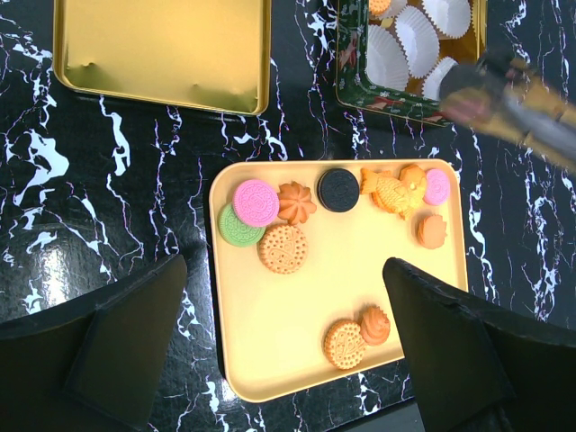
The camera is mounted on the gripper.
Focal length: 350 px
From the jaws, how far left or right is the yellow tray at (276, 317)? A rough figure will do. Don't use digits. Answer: Left one centimetre
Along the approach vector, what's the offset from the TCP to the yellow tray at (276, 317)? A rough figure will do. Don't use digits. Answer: Seven centimetres
